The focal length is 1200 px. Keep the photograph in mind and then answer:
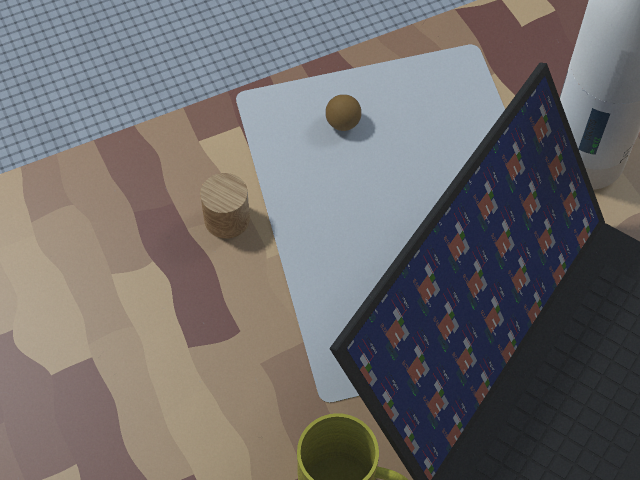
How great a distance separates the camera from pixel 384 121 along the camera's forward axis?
1327 mm

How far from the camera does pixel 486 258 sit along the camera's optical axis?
1102 mm

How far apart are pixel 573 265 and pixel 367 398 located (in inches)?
12.68

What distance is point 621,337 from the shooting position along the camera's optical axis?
3.884 ft

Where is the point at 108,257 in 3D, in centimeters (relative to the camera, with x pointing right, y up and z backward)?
(-21.9, -1.8, -124.1)

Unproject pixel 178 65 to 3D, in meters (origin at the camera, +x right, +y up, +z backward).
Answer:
(-0.266, 0.328, -2.246)

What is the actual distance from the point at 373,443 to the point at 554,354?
0.795 ft

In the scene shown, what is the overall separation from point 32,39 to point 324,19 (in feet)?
1.83

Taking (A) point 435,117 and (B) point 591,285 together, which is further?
(A) point 435,117

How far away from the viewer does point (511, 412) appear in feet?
3.76

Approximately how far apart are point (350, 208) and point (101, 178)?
0.27m

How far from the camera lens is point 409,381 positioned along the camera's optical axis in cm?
104.9

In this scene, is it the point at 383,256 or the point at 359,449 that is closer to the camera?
the point at 359,449

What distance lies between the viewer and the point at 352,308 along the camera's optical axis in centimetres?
121.1

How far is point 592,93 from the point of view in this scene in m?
1.15

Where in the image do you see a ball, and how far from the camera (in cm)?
(343, 112), 128.8 cm

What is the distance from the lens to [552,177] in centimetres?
115.9

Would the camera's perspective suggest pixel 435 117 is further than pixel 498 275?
Yes
